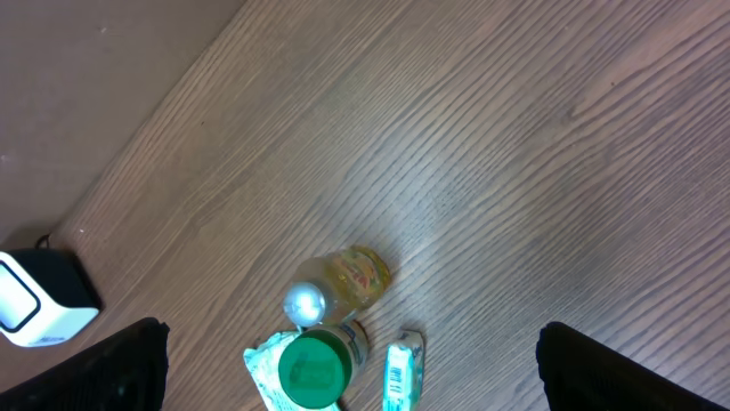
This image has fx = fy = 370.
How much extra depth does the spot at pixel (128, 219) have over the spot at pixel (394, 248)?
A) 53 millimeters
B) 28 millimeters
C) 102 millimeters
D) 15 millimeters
C
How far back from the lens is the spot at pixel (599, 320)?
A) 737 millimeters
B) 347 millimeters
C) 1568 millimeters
B
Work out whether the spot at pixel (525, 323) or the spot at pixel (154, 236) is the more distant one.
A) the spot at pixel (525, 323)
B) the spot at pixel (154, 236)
B
